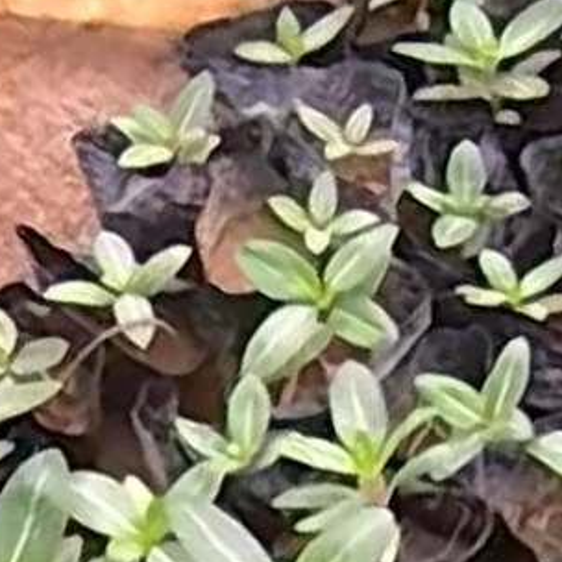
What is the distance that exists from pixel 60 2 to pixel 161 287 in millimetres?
284

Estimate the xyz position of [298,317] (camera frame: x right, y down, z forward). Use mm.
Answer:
(7, 14, 588)

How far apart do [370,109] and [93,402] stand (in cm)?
19.7

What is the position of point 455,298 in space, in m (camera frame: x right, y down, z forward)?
(0.071, 0.007, 0.604)

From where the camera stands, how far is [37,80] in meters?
0.850

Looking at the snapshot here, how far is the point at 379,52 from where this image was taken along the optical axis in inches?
28.30

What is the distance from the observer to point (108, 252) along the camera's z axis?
0.651 meters

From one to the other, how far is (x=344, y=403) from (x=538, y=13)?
0.237 metres

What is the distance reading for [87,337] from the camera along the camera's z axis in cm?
62.7

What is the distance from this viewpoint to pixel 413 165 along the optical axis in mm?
679

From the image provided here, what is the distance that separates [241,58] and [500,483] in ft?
0.896

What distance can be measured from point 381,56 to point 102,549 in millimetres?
309

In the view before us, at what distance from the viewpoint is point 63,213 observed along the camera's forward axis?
782 millimetres

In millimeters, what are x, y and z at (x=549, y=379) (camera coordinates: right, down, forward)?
(103, 38, 577)

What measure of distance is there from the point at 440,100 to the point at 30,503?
0.309m

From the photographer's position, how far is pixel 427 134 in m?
0.683

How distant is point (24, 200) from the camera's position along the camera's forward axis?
2.574 feet

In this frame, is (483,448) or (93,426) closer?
(483,448)

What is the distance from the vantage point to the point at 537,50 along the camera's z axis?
2.270 ft
